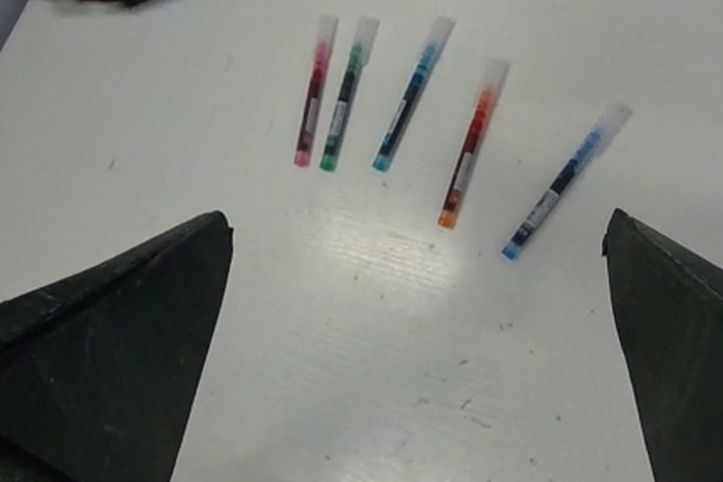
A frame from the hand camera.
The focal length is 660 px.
> How far ahead along the tool axis is the blue pen @ 609,123 from the TCP?
A) 24.8 cm
B) 15.4 cm
C) 39.9 cm
D) 9.5 cm
A
> State the lateral offset of the blue pen @ 609,123 with respect to the gripper tips.
A) left: 13.1 cm
B) right: 13.1 cm
B
